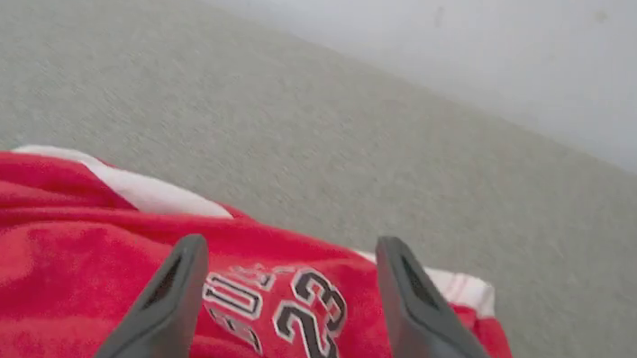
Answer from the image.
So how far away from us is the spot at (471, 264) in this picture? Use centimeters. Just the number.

24.2

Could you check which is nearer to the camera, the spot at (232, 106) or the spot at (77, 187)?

spot at (77, 187)

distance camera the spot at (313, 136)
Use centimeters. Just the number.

29.5

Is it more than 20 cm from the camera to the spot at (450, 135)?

yes

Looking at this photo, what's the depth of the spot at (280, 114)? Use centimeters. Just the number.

30.7

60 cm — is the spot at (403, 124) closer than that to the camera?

yes

